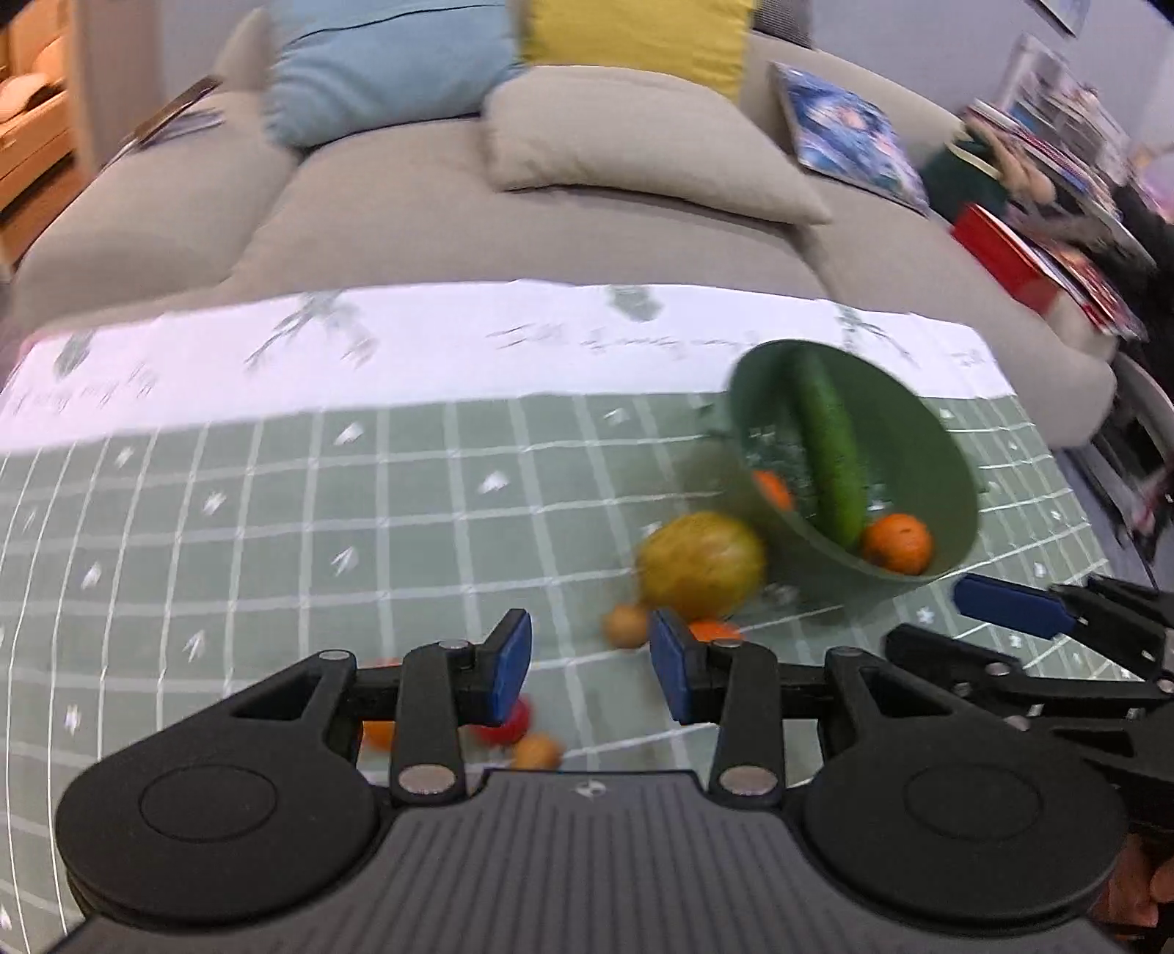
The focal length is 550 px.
Suppose a fan blew on the cucumber from the side that faces away from the centre of the picture. Which way would it get pushed, right or left? Return JSON. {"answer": "left"}
With the photo rotated by two full turns, is the yellow-green fruit at [698, 568] to the left or right of the orange at [899, 541]? Return JSON. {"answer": "left"}
If the robot exchanged the positions of the orange at [899, 541] and the yellow-green fruit at [698, 568], would the orange at [899, 541] appear on the right or left of the yellow-green fruit at [698, 568]? Return JSON. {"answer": "left"}
